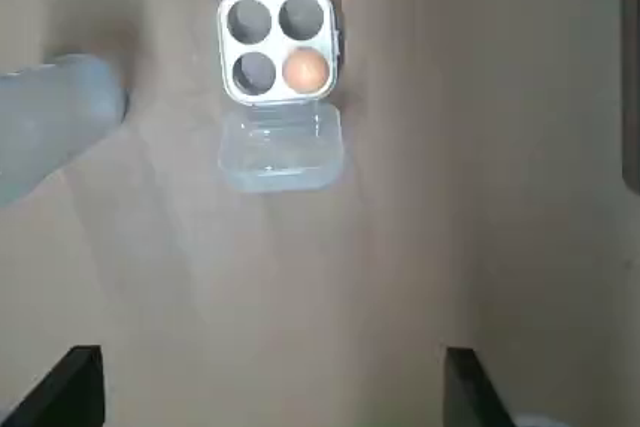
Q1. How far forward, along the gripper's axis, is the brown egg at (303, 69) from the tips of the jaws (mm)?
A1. Roughly 364 millimetres.

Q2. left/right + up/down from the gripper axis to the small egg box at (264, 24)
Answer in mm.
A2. You'd move 38 millimetres left and 133 millimetres up.

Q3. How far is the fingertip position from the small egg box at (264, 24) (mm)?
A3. I estimate 414 millimetres.

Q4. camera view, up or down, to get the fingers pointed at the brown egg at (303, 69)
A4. Camera frame says up.

